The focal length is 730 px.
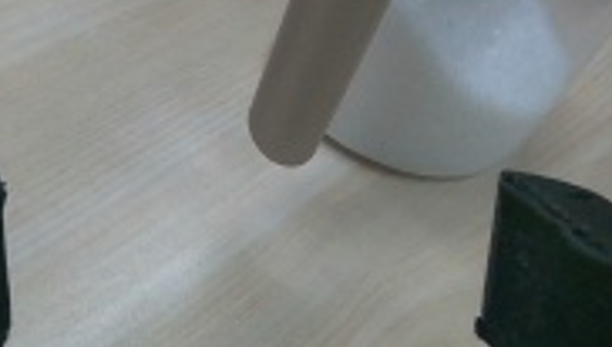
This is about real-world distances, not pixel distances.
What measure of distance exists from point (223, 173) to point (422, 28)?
0.059 metres

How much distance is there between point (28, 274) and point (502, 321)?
100mm

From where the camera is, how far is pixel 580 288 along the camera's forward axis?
86 millimetres

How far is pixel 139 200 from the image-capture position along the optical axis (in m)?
0.173

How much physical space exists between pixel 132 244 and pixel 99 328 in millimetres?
23

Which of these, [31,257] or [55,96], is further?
[55,96]

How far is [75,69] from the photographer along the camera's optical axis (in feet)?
0.637

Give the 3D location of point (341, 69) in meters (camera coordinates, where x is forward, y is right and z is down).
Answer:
(0.141, 0.006, -0.020)

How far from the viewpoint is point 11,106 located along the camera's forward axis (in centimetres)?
18.0

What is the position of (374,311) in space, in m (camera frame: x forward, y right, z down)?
(0.172, 0.015, 0.032)

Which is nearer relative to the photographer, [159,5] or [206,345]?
[206,345]

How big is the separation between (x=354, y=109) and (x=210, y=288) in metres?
0.059

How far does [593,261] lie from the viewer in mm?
84

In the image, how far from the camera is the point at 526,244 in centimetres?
9.6

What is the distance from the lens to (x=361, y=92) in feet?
0.604

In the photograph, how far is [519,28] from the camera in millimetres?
166

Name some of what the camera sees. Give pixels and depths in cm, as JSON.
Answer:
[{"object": "jar", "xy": [492, 15], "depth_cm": 16.3}]

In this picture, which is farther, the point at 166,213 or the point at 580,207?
the point at 166,213
